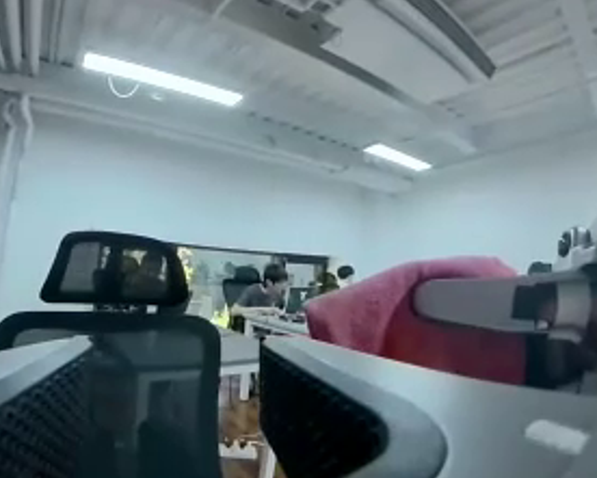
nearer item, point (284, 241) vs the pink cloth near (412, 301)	the pink cloth near (412, 301)
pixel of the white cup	not in the image
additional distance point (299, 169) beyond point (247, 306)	149 cm
